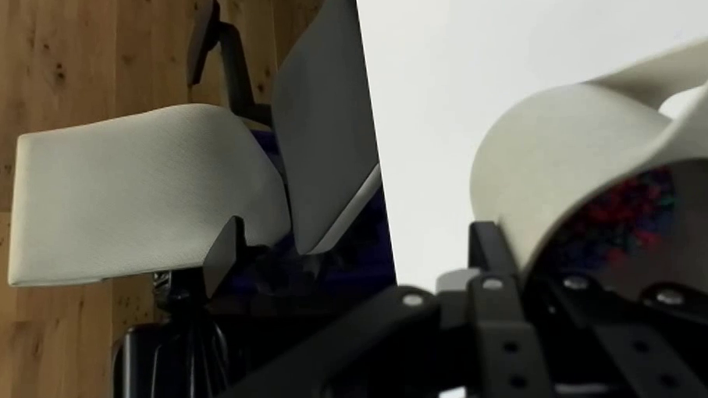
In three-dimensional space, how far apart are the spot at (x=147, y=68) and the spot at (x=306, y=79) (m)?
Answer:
around 1.109 m
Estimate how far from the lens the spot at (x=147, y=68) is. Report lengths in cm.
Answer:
around 231.8 cm
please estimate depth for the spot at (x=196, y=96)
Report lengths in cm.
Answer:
around 230.3 cm
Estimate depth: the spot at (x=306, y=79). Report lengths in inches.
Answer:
around 57.9 in
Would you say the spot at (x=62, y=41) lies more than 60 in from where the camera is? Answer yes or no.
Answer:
yes
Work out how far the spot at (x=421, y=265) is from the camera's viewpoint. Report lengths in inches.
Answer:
around 19.3 in
